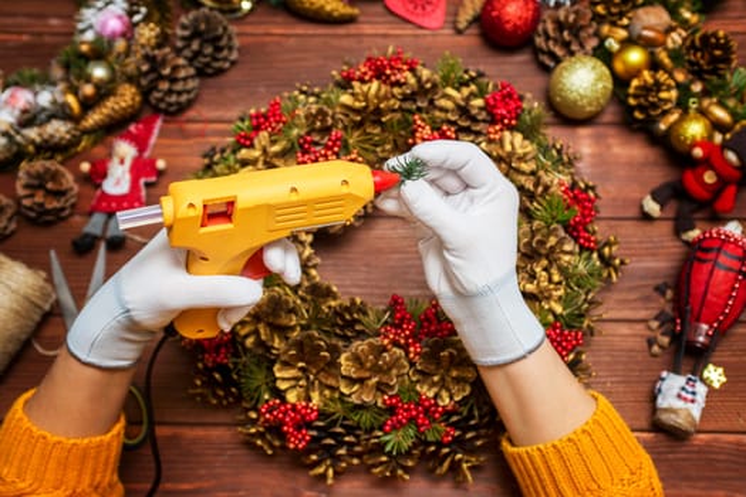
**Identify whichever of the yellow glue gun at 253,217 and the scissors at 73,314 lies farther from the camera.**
The scissors.

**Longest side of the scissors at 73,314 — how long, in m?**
Approximately 0.183 m.

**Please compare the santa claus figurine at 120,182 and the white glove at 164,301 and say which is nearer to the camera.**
The white glove.

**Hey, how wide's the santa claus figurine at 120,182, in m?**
Approximately 0.063 m.

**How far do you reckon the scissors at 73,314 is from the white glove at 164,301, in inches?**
Approximately 8.5 in.

